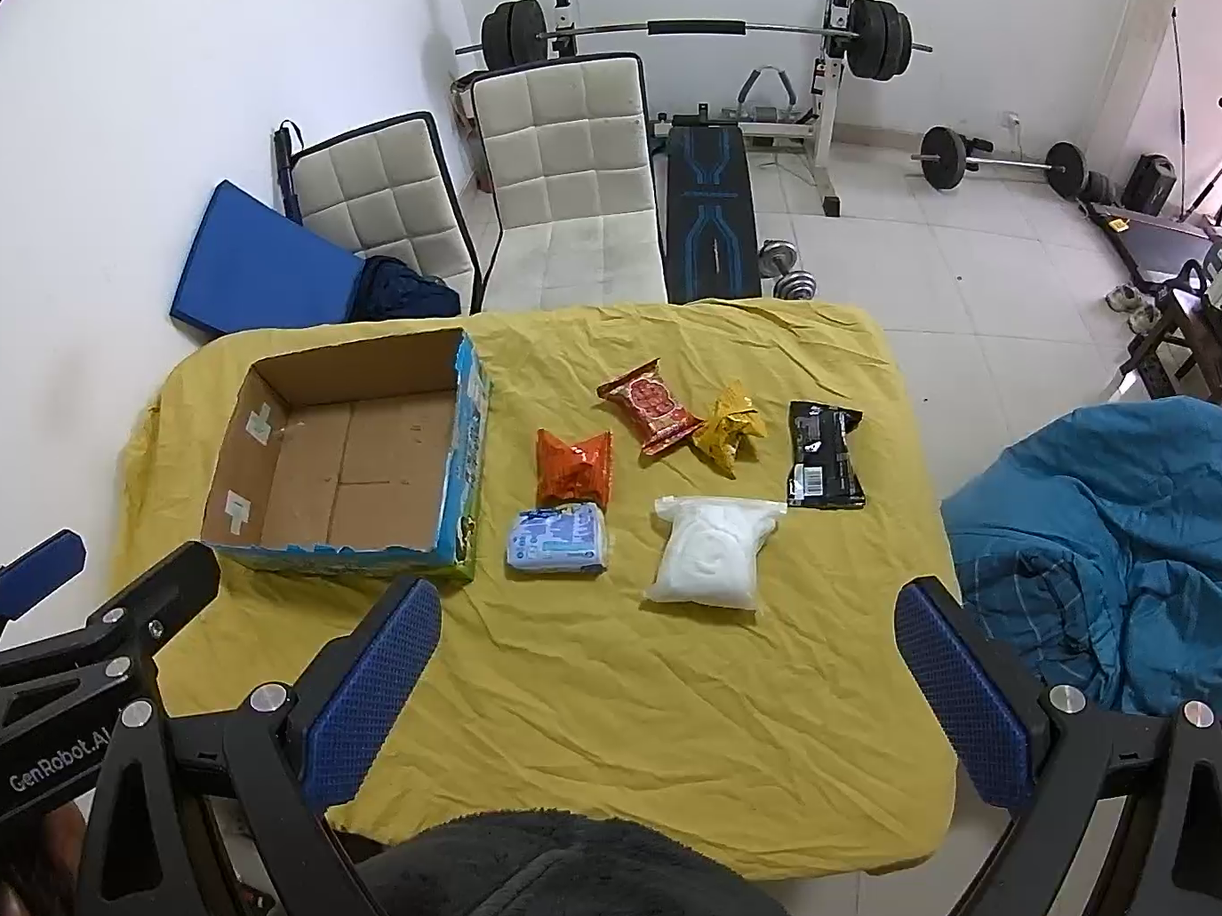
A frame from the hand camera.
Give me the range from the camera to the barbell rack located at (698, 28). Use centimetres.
Roughly 153.0 cm.

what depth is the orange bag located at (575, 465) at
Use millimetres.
Close to 576 mm.

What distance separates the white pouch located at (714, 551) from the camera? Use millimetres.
It's about 499 mm away.

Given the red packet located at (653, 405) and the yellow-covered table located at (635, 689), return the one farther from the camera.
I'd go with the red packet.

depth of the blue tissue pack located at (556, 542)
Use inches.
21.0 in.

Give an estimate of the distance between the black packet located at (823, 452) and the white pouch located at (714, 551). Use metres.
Looks like 0.178 m.

